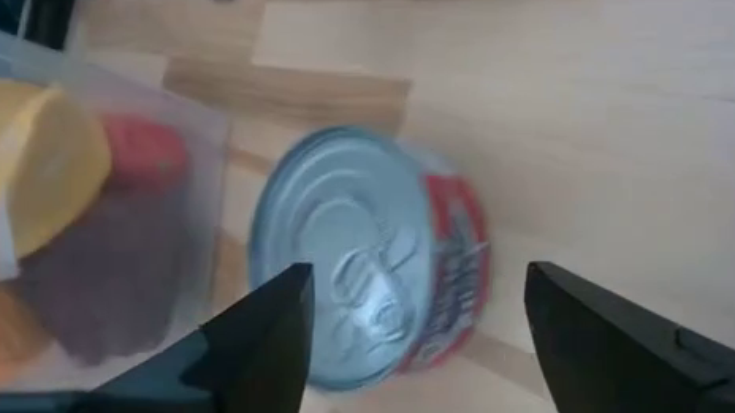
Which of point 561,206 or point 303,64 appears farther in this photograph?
point 303,64

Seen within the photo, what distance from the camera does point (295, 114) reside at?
0.798 ft

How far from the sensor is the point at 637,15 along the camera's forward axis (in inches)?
5.61

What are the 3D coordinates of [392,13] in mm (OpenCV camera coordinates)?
(10, -79, 207)

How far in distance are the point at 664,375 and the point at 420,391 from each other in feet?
0.411

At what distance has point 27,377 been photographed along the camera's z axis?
0.720ft

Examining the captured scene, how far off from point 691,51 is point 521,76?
49 mm

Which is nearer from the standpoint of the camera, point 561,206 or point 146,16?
point 561,206

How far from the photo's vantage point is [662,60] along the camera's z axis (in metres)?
0.137

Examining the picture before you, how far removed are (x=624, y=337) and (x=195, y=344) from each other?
5.9cm

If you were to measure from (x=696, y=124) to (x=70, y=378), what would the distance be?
26.0cm

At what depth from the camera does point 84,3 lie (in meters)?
0.488

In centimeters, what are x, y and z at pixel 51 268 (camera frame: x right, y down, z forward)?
(-13.3, 2.6, 21.9)

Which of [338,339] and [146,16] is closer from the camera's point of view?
[338,339]

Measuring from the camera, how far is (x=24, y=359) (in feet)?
0.717

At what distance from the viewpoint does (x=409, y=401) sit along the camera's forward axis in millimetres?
182

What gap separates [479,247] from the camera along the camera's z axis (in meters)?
0.162
